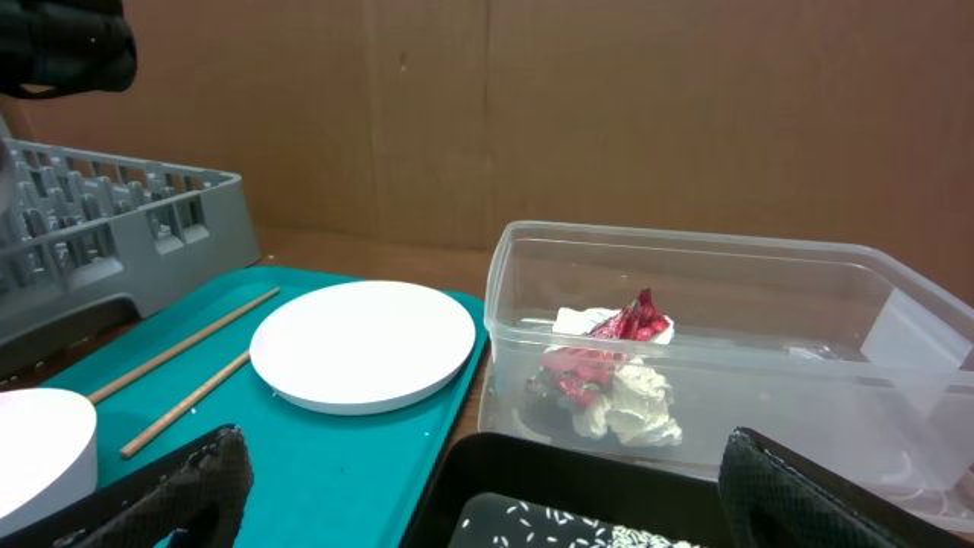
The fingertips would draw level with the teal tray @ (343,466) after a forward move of 16.5 centimeters.
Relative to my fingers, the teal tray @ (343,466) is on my left.
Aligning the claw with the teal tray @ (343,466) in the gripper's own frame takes 9.1 centimeters left and 17.6 centimeters down.
